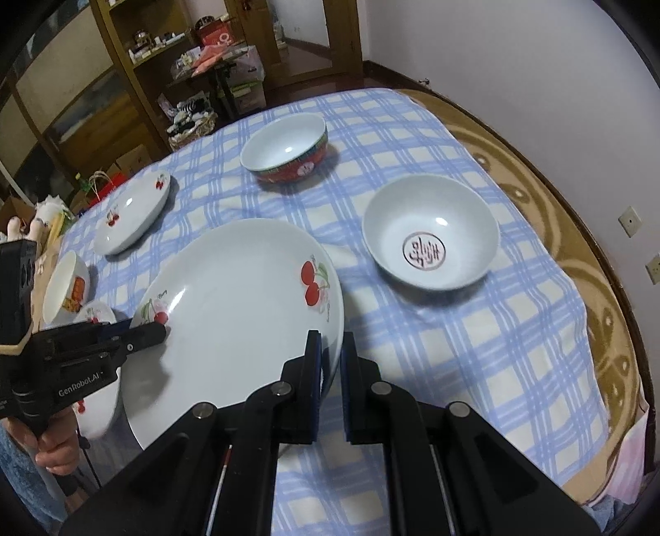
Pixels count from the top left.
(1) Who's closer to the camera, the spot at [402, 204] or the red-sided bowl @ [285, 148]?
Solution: spot at [402, 204]
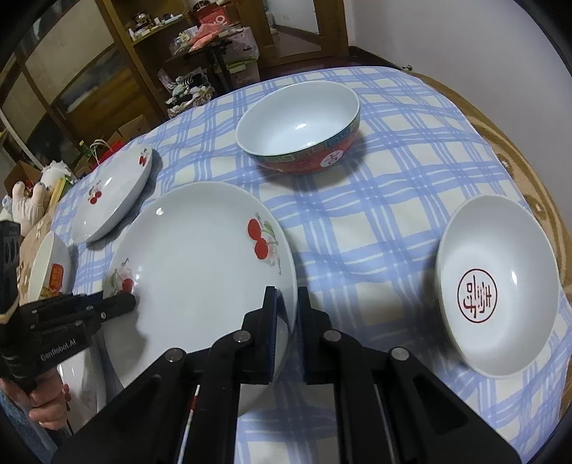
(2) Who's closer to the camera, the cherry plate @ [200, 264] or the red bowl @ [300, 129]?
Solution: cherry plate
